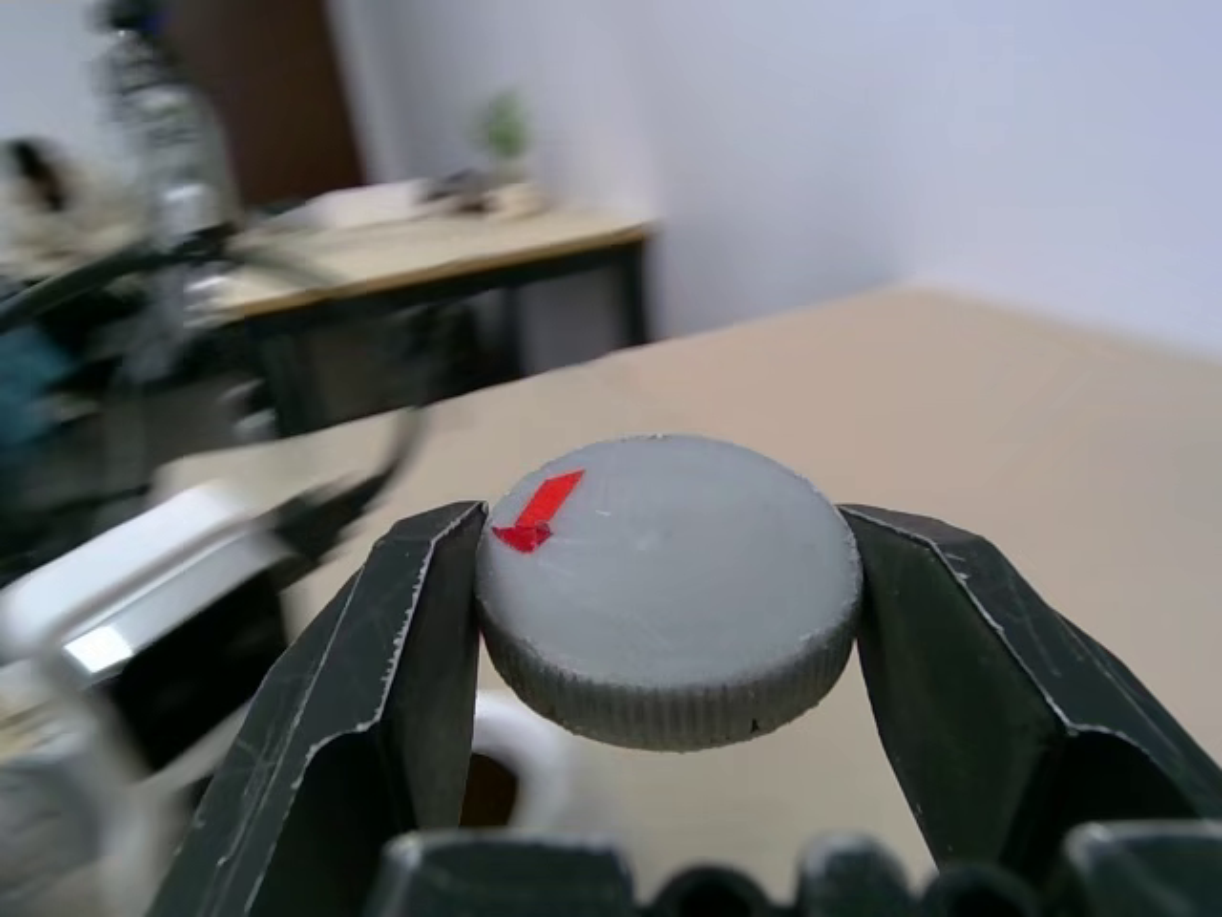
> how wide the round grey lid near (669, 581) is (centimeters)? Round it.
4 cm
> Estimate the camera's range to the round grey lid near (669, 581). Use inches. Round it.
3 in
